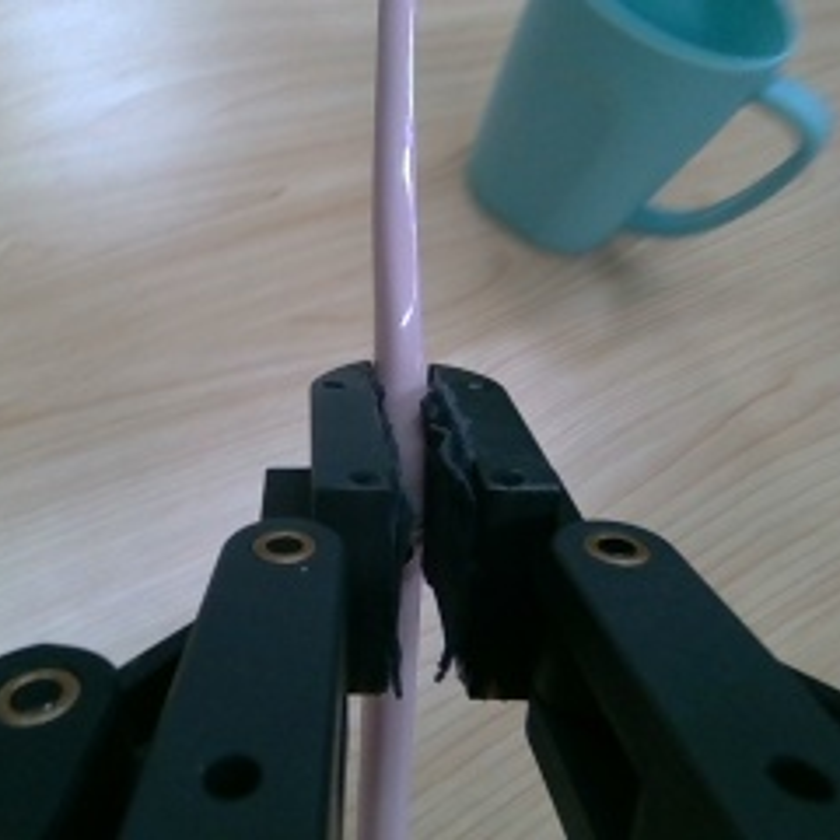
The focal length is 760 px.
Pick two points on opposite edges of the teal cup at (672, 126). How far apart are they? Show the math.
True size ≈ 11.9 cm
Edges: (481, 126), (827, 126)
Apparent size = 827 − 481 = 346 px
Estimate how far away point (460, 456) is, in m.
0.086
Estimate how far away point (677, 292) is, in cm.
32.8
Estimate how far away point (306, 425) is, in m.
0.252
